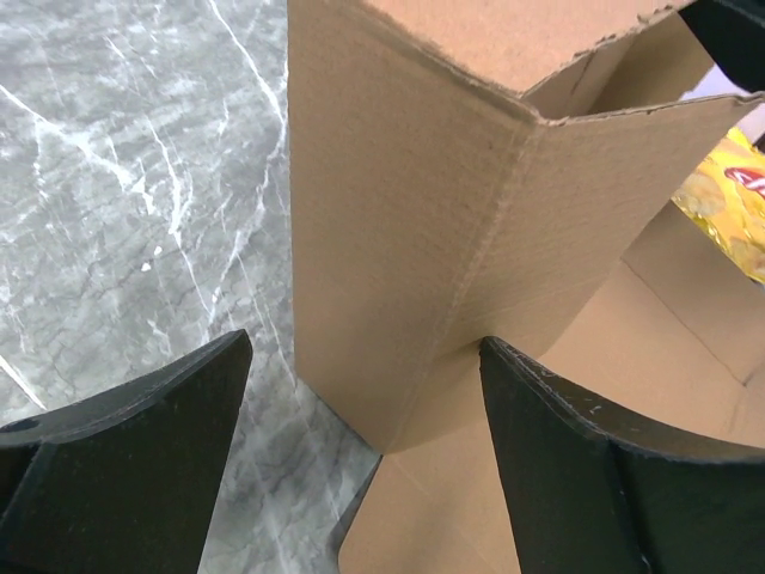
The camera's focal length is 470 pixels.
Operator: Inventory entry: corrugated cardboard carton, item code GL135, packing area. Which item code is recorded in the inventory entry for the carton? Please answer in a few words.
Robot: Item code GL135.
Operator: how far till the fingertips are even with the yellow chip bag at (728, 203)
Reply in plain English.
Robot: The remaining forward travel before the fingers are even with the yellow chip bag at (728, 203) is 23.3 centimeters.
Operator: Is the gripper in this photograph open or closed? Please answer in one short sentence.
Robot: The gripper is open.
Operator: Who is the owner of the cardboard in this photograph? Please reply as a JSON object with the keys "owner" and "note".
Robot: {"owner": null, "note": "The owner cannot be determined from the photograph."}
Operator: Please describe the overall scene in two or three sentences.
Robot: Two black gripper fingers extend into view from the bottom of the photograph, in front of brown cardboard. A grey marbled surface with white veining fills the left side. A yellow package is partly visible at the right edge.
